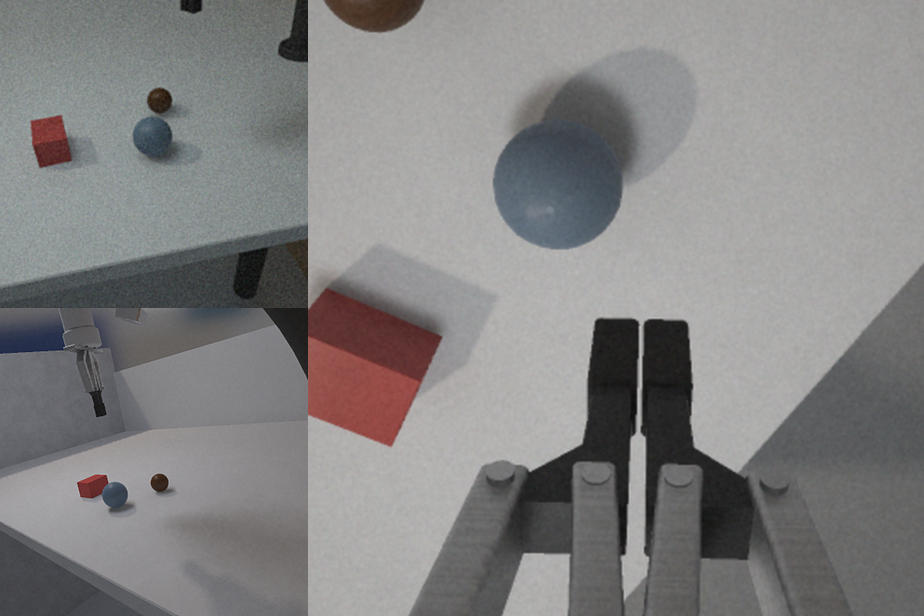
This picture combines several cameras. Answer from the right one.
How much distance separates the camera from the ball seen at (558,184)? [m] No need to be exact. Format: JSON
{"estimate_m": 0.31}
What's the z-distance of the block seen at (354,367) from the camera? [m] No need to be exact. Format: JSON
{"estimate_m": 0.38}
Tell me the distance between the camera and the surface at (376,82). [m] No need to be exact. Format: JSON
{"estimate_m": 0.35}
How far away from the viewer does the surface at (739,464) sit? [m] No need to be exact. Format: JSON
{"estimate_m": 0.45}
Which one is closer to the lens, the surface at (544,177) or the surface at (673,284), in this image? Format: JSON
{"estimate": "surface at (544,177)"}
Depth of the surface at (541,201) from the viewer? [m] No need to be exact. Format: JSON
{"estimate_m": 0.31}
How far away from the viewer does the surface at (609,102) sit? [m] No need to be exact. Format: JSON
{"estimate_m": 0.35}
